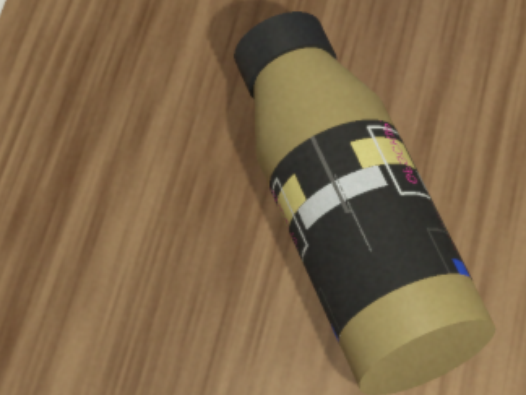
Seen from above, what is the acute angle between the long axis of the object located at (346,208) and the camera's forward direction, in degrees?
17 degrees
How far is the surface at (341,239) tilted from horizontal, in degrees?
34 degrees
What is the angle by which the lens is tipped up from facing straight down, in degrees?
28 degrees
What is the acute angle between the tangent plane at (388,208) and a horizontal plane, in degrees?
10 degrees
